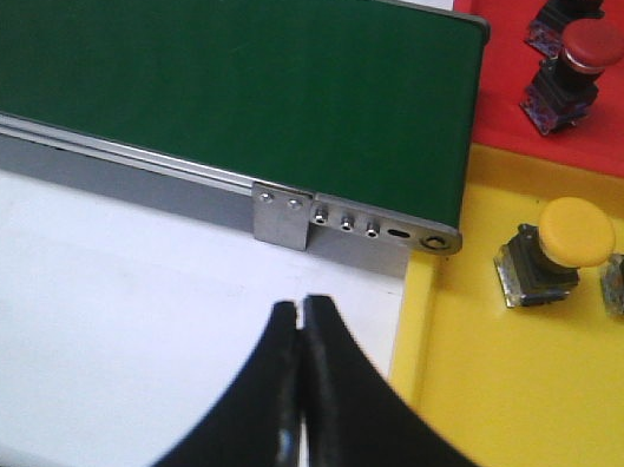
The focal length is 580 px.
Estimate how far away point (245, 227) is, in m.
0.367
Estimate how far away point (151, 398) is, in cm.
31.5
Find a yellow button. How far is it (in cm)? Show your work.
Pixel: (577, 234)
Opposite edges: (539, 232), (613, 232)
Span in the image = 613 - 539 = 74 px
Real span ~ 3.6 cm
Distance from the camera = focal length * real span / span in the image = 580 * 3.6 / 74 = 28.2 cm
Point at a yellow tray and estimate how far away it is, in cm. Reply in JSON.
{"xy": [560, 390], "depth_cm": 32.2}
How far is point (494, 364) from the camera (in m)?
0.327
